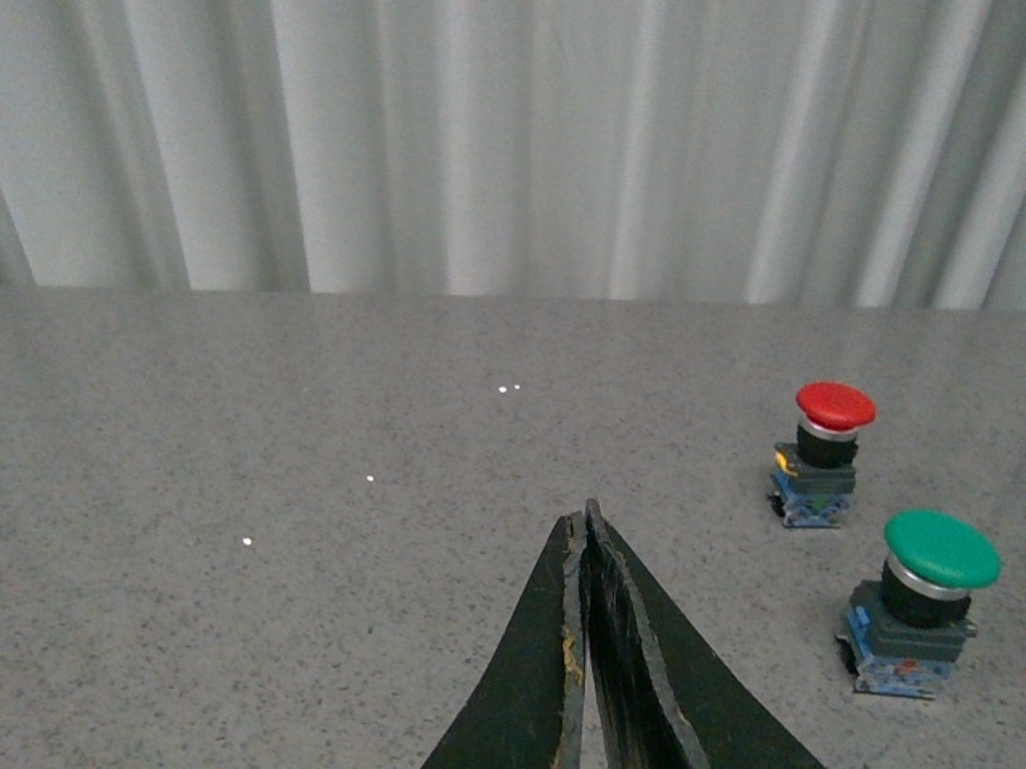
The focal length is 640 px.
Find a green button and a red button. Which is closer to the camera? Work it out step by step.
Green button: pixel (938, 545), depth ≈ 23.8 cm
Red button: pixel (836, 407), depth ≈ 32.3 cm
Comparison: 23.8 < 32.3
Answer: green button
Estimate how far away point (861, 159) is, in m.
0.59
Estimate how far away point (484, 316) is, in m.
0.62
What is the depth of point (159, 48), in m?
0.56
